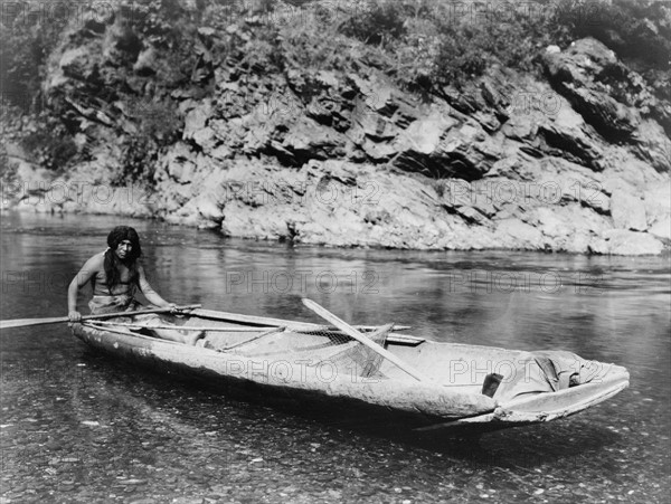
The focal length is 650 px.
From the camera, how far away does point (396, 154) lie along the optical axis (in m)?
24.7

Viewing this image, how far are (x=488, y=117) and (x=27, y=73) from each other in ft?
105

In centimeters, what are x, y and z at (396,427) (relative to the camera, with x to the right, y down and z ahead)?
(53, 152, 564)

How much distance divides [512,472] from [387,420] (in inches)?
41.8

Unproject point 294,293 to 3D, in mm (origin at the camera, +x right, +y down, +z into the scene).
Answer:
(-830, 842, 13273)

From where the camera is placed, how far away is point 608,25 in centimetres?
2720

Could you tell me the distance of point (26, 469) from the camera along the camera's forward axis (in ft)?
16.5

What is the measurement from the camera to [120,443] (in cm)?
559

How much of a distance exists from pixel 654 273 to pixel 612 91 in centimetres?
1183

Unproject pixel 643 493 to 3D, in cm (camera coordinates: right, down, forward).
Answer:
(227, 178, 480)

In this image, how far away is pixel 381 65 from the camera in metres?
26.8

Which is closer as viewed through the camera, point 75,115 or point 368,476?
point 368,476

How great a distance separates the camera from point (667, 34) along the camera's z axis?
2758 cm

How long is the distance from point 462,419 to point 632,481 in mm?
1404

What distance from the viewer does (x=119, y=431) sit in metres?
5.82

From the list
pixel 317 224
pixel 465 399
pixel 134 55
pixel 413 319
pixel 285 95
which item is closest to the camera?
pixel 465 399

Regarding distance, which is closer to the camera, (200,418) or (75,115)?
(200,418)

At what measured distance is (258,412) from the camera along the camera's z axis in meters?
6.34

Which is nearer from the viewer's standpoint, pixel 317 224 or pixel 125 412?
pixel 125 412

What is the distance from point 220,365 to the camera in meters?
6.29

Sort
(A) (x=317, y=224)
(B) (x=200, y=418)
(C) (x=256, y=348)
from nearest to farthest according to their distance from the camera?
(B) (x=200, y=418), (C) (x=256, y=348), (A) (x=317, y=224)

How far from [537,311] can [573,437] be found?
6108 mm

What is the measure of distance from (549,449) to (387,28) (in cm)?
2570
